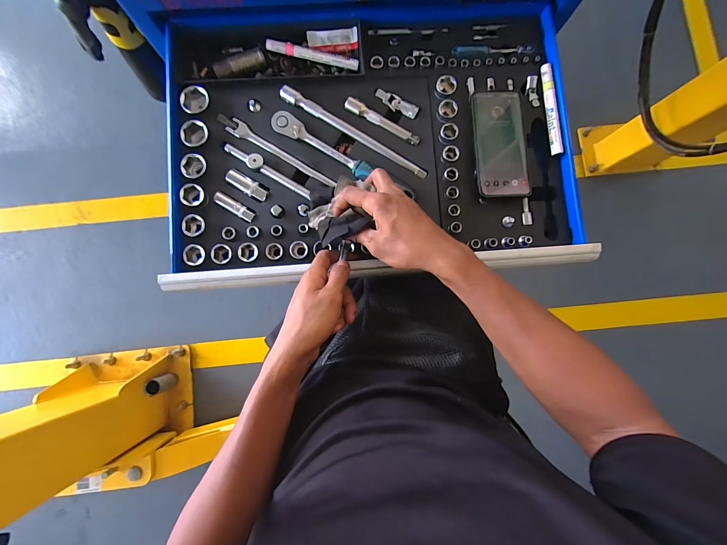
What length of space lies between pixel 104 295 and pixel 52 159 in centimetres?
65.7

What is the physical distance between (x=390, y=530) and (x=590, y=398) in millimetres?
225

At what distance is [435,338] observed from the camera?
1.229 feet

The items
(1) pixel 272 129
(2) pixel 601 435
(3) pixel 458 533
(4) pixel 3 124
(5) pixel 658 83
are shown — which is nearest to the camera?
(3) pixel 458 533

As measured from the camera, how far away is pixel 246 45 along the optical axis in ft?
1.617

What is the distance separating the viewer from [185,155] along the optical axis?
0.447 meters

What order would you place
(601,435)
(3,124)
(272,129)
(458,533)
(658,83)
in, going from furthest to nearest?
(3,124) > (658,83) > (272,129) > (601,435) > (458,533)

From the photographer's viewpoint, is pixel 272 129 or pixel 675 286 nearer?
pixel 272 129

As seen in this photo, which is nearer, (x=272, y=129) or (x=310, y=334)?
(x=310, y=334)

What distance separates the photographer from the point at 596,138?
1.239 m

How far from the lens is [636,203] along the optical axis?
141.9cm

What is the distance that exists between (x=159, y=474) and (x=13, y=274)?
1034 mm

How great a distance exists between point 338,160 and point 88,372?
1.314m

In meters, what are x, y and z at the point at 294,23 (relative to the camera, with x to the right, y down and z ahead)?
(-0.103, -0.374, 0.470)

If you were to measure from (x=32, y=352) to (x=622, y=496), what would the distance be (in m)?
1.776

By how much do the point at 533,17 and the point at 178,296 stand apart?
1.450 meters

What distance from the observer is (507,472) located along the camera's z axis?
0.233 m

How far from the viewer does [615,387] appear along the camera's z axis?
0.960ft

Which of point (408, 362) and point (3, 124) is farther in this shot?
point (3, 124)

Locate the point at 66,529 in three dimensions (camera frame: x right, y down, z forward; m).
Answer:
(-1.025, 0.886, 1.082)

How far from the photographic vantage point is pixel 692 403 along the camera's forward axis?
1.423 meters

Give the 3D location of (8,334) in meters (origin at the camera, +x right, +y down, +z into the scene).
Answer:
(-1.374, 0.242, 1.213)

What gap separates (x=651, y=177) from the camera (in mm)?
1303
